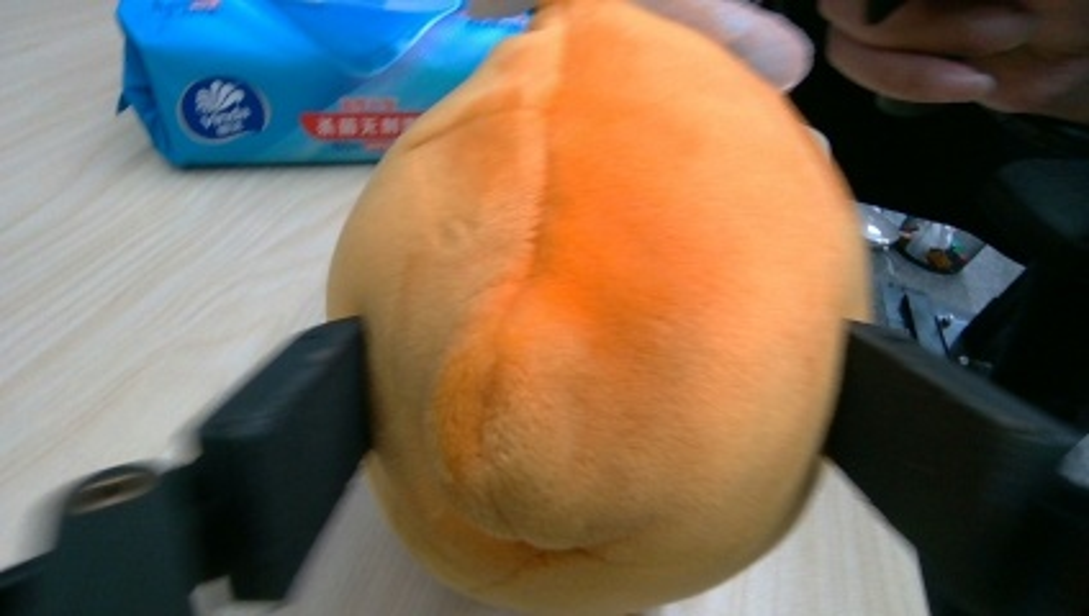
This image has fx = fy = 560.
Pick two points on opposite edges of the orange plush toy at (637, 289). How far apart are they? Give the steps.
True span ≈ 8.8 cm
Opposite edges: (398, 529), (803, 124)
Span in pixels = √((803 − 398)² + (529 − 124)²) = 573 px
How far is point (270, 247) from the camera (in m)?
0.232
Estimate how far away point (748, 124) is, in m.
0.080
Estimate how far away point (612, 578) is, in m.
0.075
